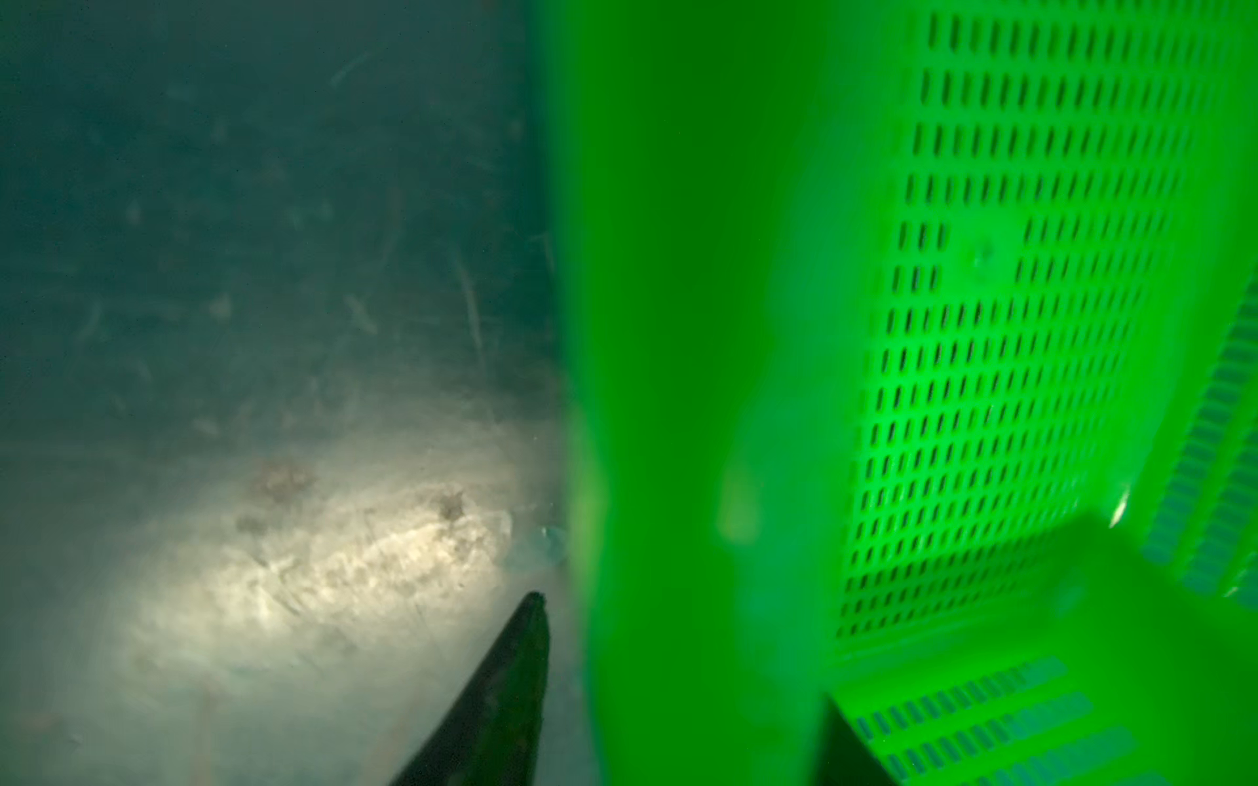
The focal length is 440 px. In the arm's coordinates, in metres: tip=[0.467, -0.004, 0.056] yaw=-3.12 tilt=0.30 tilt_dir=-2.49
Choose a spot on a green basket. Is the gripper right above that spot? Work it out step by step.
Green basket: pixel (1037, 236)
Going straight down, the gripper lands at: (591, 517)
Error right in the image ≈ 0.147 m
Error up in the image ≈ 0.075 m
Image right, in the arm's axes = (cos(yaw), sin(yaw)) = (cos(-3.12), sin(-3.12)) = (-1.000, -0.022)
Image up, in the arm's axes = (-sin(yaw), cos(yaw)) = (0.022, -1.000)
Move = error right × image right + error up × image up = 0.147 × (-1.000, -0.022) + 0.075 × (0.022, -1.000) = (-0.145, -0.078) m
Target = tip + move = (0.467, -0.004) + (-0.145, -0.078) = (0.322, -0.082) m
Length of the move = √((-0.145)² + (-0.078)²) = 0.165 m
Lined up (within 0.02 m)? 0.165 ≥ 0.02, so no
